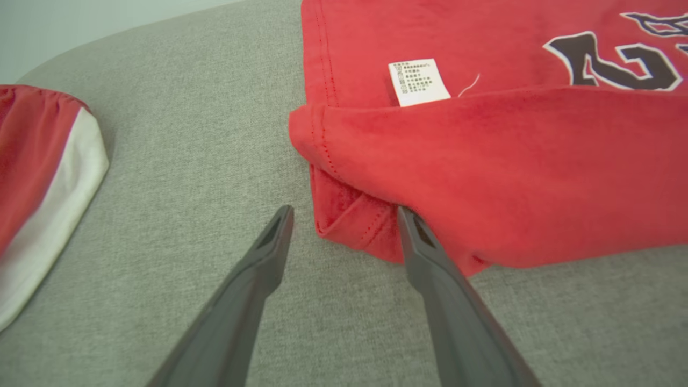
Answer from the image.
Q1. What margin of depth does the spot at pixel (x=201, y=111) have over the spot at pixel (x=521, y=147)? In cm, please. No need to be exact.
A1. 5 centimetres

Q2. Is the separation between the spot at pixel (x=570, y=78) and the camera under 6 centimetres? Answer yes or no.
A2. no

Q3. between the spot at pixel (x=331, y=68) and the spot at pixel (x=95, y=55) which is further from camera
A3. the spot at pixel (x=95, y=55)

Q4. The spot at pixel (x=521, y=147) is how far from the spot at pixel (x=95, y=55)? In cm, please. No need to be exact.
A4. 34 centimetres

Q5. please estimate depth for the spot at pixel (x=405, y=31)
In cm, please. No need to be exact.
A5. 17 centimetres

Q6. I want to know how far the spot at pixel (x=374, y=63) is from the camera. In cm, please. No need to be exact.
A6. 16 centimetres

